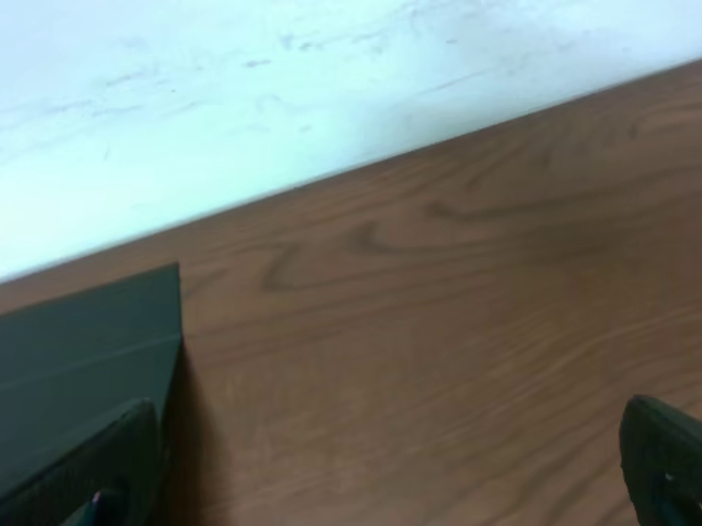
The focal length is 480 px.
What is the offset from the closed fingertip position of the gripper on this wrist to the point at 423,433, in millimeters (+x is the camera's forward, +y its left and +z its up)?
(267, -50, -96)

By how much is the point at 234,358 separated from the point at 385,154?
0.815 ft

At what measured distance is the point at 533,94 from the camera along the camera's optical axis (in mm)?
461

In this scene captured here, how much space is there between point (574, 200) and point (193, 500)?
405 mm

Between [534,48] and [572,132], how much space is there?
86mm

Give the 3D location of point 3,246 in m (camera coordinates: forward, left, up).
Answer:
(0.501, 0.350, 0.017)

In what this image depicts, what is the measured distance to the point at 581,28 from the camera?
0.416 meters

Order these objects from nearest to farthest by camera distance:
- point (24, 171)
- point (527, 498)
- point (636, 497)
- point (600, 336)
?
point (636, 497) → point (527, 498) → point (600, 336) → point (24, 171)

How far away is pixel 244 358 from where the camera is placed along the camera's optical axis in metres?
0.419

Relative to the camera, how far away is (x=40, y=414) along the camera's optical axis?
0.413 m

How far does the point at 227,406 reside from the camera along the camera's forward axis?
0.405 m

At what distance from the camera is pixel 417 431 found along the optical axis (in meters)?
0.363

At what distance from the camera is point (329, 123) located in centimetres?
45.1

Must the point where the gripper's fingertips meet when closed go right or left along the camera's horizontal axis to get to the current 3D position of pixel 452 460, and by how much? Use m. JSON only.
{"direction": "right", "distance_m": 0.070}

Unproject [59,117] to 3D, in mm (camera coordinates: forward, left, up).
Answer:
(401, 238, 119)

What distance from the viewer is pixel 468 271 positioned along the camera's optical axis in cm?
40.7

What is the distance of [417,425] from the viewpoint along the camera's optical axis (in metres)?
0.365

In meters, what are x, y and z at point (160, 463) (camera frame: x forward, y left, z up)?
(0.102, 0.040, -0.042)

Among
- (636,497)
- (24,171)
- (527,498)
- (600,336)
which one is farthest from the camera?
(24,171)

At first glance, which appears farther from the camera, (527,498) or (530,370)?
(530,370)

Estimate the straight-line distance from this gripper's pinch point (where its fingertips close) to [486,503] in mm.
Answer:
289

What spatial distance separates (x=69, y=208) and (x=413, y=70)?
0.354 metres

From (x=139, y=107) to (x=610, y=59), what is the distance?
1.431 feet

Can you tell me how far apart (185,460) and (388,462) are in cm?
16.7

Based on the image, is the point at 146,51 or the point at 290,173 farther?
the point at 290,173

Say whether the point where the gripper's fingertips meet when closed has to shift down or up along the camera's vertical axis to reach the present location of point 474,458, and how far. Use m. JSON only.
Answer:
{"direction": "down", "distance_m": 0.111}

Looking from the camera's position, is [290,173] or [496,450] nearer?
[496,450]
